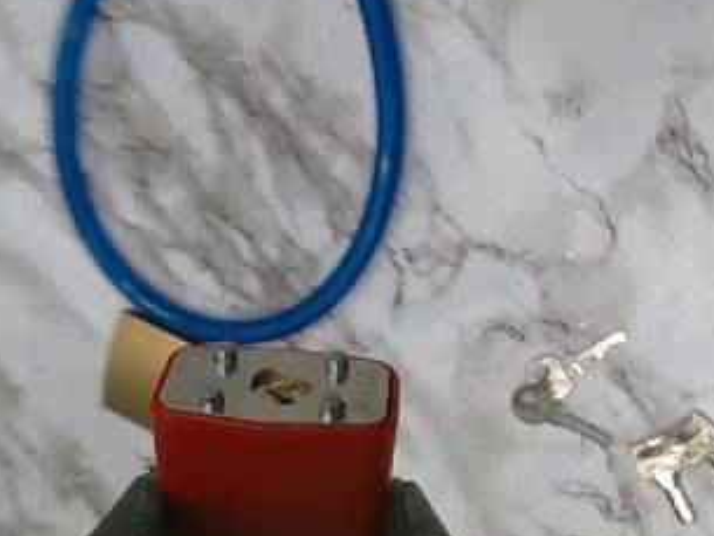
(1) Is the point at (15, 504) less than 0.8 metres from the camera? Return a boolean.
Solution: True
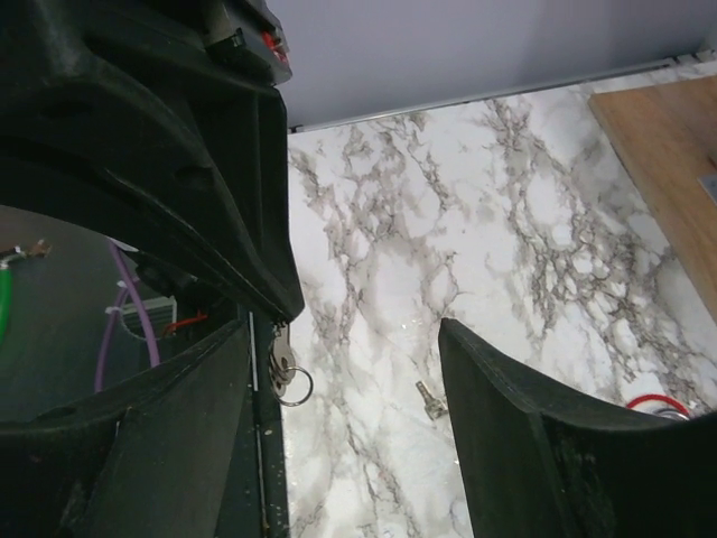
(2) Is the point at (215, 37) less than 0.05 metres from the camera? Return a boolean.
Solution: False
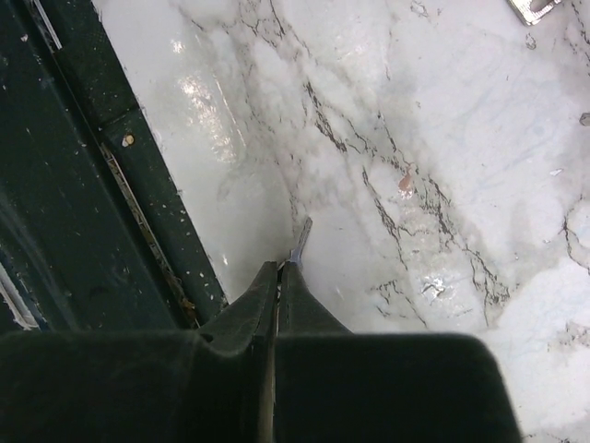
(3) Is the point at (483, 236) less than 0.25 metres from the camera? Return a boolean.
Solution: True
